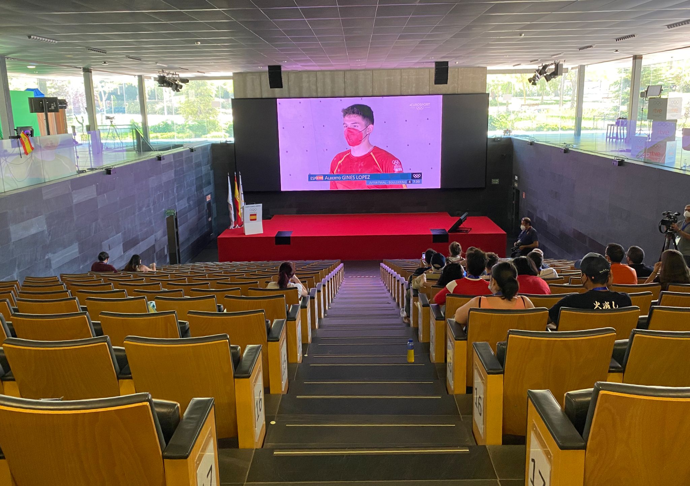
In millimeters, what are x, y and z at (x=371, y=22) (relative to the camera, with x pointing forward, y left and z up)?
(8797, -418, 3478)

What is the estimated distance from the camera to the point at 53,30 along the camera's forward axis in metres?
9.17

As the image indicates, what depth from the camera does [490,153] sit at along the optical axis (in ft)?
61.4

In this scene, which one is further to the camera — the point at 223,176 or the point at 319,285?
the point at 223,176

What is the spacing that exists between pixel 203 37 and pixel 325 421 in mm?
8666

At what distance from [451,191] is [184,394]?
16.7m

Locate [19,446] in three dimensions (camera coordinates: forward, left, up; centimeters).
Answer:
(178, 104, -65)

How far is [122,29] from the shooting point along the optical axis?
9.11m

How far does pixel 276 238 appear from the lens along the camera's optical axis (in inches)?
611

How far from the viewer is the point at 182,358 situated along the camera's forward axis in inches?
105

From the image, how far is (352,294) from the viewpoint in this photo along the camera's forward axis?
10414mm

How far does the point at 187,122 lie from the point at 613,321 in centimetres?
1794

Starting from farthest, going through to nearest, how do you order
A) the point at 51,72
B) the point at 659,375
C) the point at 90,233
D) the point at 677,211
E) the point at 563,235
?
the point at 51,72 → the point at 563,235 → the point at 90,233 → the point at 677,211 → the point at 659,375

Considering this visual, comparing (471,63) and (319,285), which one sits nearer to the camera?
(319,285)

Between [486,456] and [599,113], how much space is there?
1542 centimetres

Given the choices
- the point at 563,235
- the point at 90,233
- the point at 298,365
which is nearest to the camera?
the point at 298,365

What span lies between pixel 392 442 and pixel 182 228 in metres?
14.2

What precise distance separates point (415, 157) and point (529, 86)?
509cm

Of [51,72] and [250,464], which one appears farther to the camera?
[51,72]

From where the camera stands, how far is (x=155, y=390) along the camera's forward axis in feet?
8.94

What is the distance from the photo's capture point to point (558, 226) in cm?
1455

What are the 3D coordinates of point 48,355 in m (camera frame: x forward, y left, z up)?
(2.59, 1.38, -0.52)

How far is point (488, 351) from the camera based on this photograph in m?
3.11
